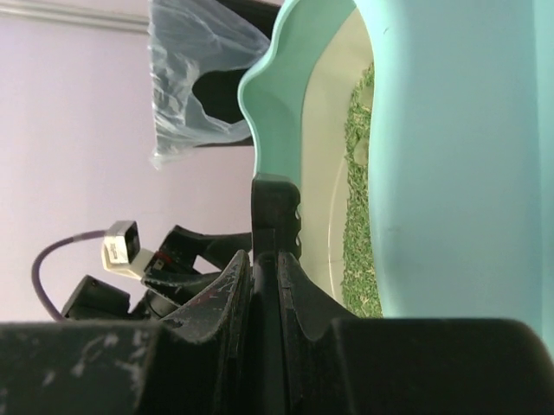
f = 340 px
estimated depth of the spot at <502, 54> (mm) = 144
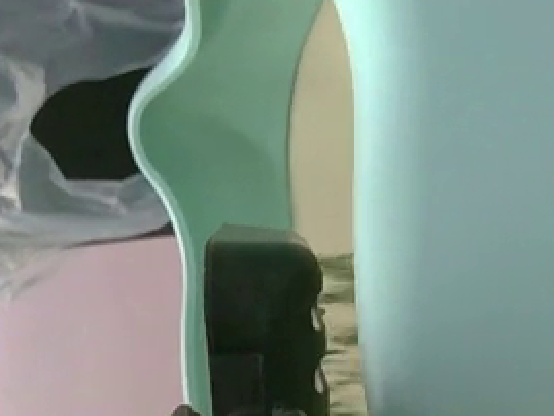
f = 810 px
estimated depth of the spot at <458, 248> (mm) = 142
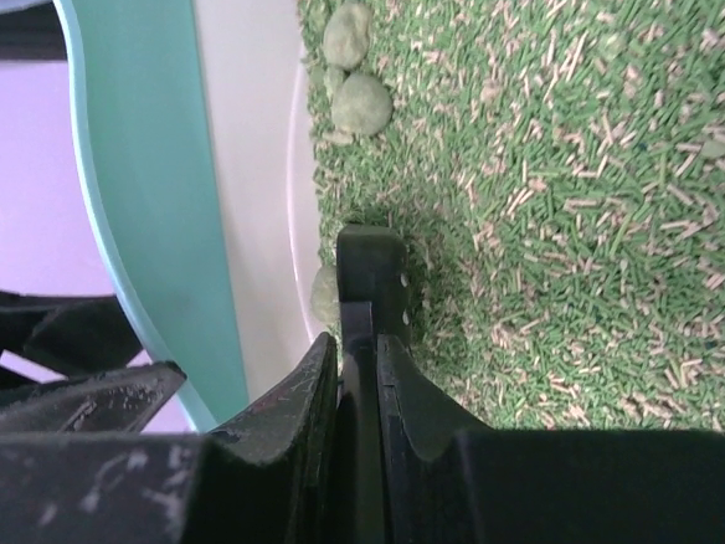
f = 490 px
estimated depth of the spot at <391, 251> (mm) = 185
